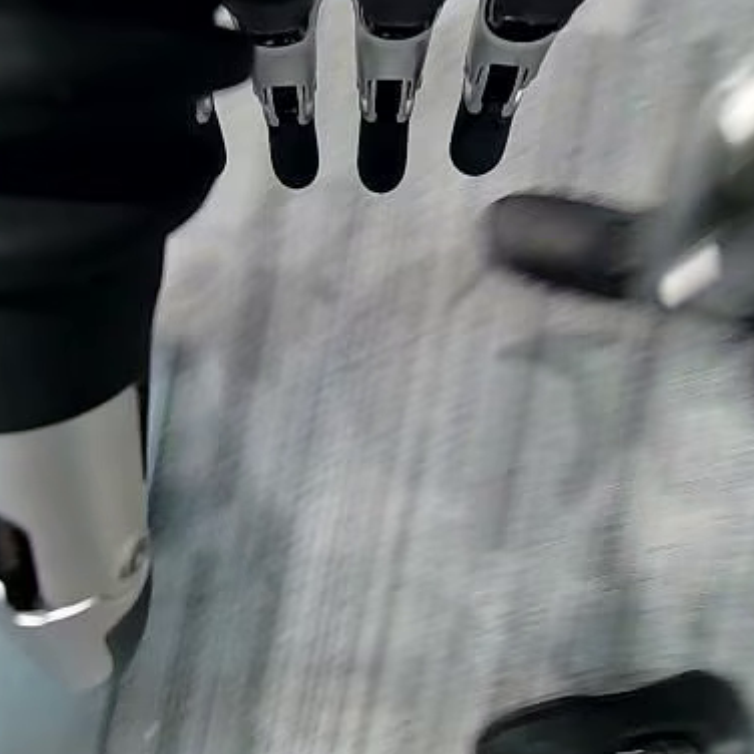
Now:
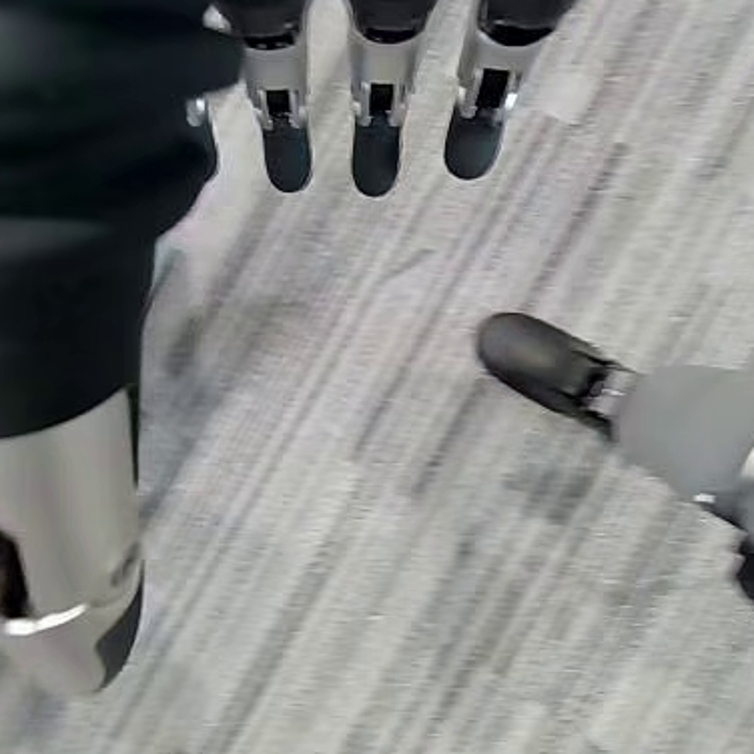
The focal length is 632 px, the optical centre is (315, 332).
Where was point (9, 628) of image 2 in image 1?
on the gripper
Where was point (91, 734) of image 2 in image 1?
out of view
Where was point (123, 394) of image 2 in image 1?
on the gripper
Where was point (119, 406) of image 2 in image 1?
on the gripper
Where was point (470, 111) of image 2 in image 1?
on the gripper
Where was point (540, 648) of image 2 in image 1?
out of view
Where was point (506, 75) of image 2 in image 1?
on the gripper
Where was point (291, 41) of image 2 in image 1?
on the gripper
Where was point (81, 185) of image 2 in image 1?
on the gripper
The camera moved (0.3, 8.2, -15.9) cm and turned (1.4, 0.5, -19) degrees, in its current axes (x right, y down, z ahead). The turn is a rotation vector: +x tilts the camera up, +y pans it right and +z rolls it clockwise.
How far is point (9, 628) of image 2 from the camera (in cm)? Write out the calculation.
Match in image 1: it moves with the camera, so can't triangulate
Depth ≈ 7.8 cm
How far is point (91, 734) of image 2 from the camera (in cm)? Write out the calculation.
Match in image 1: out of view, so can't triangulate
Depth ≈ 67.2 cm
